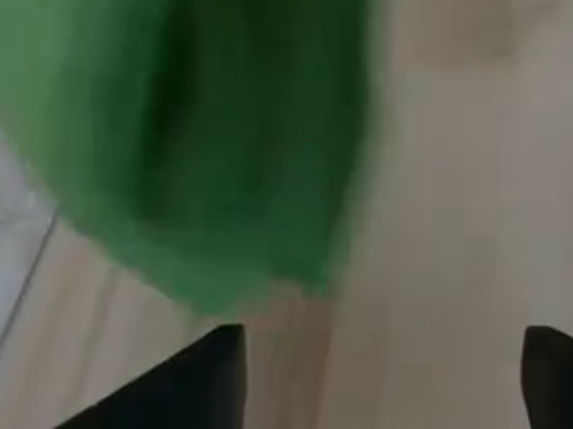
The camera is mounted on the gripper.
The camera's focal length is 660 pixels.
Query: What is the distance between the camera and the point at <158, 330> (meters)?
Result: 0.243
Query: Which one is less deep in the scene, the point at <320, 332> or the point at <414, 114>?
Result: point at <320, 332>
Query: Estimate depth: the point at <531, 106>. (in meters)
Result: 0.273
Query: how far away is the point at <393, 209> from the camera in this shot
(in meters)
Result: 0.254
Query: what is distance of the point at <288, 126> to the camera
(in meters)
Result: 0.116
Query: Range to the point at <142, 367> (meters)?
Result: 0.234
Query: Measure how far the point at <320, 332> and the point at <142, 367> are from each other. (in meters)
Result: 0.064
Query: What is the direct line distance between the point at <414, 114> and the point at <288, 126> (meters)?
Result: 0.180
